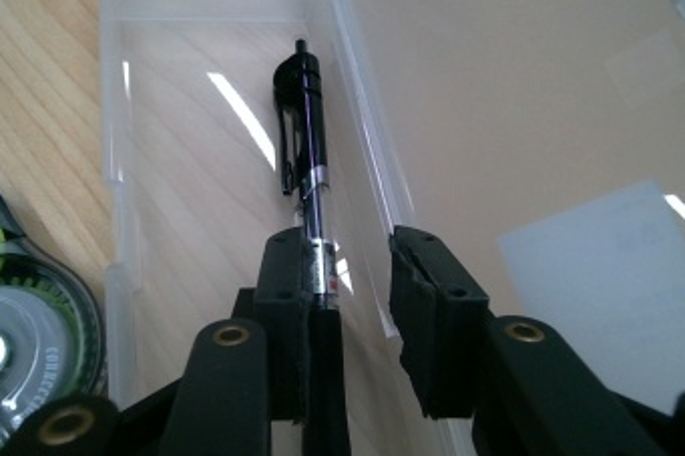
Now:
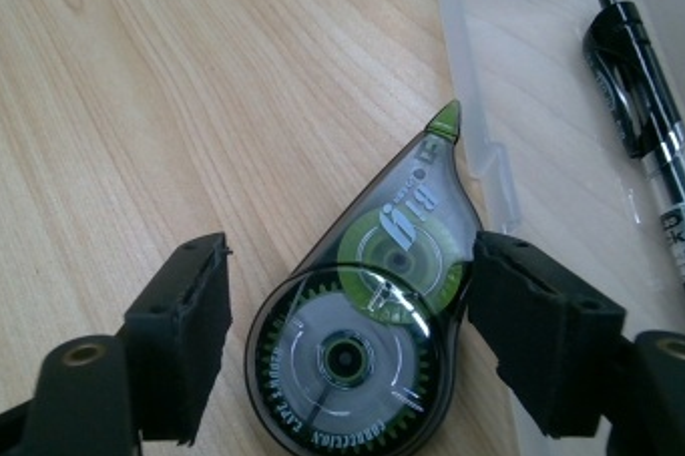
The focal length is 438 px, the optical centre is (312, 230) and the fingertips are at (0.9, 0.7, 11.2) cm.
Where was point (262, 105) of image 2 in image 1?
out of view
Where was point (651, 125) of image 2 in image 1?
[301, 165]
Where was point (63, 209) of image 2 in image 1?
out of view
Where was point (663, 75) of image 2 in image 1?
[323, 125]
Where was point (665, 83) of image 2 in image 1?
[322, 131]
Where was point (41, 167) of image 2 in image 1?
out of view
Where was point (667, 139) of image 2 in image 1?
[308, 179]
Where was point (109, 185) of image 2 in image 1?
out of view
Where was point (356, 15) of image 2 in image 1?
[37, 6]
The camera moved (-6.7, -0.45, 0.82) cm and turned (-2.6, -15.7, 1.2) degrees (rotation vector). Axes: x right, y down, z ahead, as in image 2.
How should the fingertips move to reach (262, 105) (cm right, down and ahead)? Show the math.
In image 1: out of view, so can't triangulate
Depth ≈ 14.3 cm
Right of the camera = (x − centre x) × depth / focal length = (262 − 312) × 14.3 / 438 = -1.6 cm
Down from the camera = (y − centre y) × depth / focal length = (105 − 230) × 14.3 / 438 = -4.1 cm
From the fingertips = (right, down, depth) − fingertips = (-1.6, -4.1, 14.3) − (0.9, 0.7, 11.2) = (-2.5, -4.8, 3.1) cm
If I closed now, would that point be between the fingertips? no
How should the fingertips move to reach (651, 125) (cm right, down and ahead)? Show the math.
In image 1: (301, 165)
Lens distortion: small
Without the rotation = (301, 165) rotated by (2.6, 15.7, -1.2) degrees = (422, 141)
Disparity in x = 422 − 651 = -229 px
Pixels from centre = 422 − 312 = 110 px
Depth = (focal length × move right − pixels from centre × move ahead) / disparity = (438 × (-6.7) − 110 × 0.82) / (-229) = (-2934.6 − 90.2) / (-229) = -3024.8 / (-229) = 13.2 cm
Right of the camera = (x − centre x) × depth / focal length = (651 − 312) × 13.2 / 438 = 10.2 cm
Down from the camera = (y − centre y) × depth / focal length = (125 − 230) × 13.2 / 438 = -3.2 cm
From the fingertips = (right, down, depth) − fingertips = (10.2, -3.2, 13.2) − (0.9, 0.7, 11.2) = (9.3, -3.9, 2.0) cm
If I closed now, would that point be between the fingertips? no
